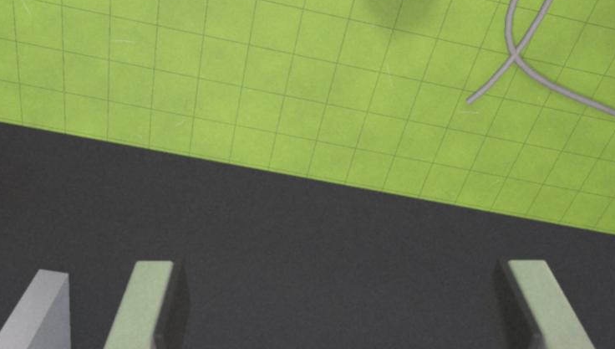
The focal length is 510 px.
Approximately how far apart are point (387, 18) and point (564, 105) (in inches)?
6.93

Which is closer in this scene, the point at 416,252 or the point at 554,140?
the point at 554,140

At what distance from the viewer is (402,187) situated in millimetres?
481

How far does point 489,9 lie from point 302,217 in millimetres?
1041

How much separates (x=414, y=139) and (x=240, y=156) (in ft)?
0.518

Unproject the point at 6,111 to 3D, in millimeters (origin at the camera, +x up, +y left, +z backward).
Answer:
(54, 262, -433)

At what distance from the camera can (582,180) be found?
0.481 meters

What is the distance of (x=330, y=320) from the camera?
1.611m

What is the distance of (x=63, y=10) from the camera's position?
0.389 metres

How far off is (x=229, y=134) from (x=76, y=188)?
41.04 inches

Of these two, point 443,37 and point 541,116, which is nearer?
point 443,37

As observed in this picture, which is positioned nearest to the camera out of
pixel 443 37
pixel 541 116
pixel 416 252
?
pixel 443 37

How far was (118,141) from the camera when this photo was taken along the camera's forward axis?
45.0 cm

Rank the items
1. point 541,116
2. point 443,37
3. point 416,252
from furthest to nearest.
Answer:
point 416,252, point 541,116, point 443,37

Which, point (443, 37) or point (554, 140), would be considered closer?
point (443, 37)

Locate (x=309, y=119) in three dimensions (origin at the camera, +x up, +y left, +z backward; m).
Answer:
(0.048, -0.002, -0.442)

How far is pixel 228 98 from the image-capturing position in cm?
43.0

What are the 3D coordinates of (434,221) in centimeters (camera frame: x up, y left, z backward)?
(-13.0, -35.3, -141.1)

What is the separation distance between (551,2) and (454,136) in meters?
0.129

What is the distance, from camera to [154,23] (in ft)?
1.298

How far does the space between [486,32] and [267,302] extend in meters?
1.295

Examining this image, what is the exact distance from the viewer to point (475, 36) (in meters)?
0.407

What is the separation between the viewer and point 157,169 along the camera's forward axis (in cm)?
130.6
